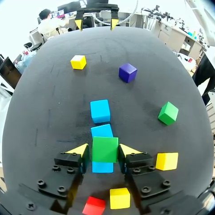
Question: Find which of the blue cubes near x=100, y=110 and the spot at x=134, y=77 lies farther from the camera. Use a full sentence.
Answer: Checking the blue cubes near x=100, y=110 against the spot at x=134, y=77, the farther from the camera turns out to be the spot at x=134, y=77.

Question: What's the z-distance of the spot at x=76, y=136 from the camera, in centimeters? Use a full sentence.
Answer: The camera sees the spot at x=76, y=136 at a depth of 16.3 cm.

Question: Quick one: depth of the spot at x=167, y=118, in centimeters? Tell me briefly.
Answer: The depth of the spot at x=167, y=118 is 15.5 cm.

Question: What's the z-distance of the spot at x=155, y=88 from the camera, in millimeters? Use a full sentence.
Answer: Seen from the camera, the spot at x=155, y=88 lies at a depth of 212 mm.

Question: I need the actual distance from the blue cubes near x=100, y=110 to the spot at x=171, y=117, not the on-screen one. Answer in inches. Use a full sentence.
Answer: The 3D distance between the blue cubes near x=100, y=110 and the spot at x=171, y=117 comes to 5.2 in.

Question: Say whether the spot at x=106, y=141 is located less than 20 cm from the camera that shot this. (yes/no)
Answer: Yes.

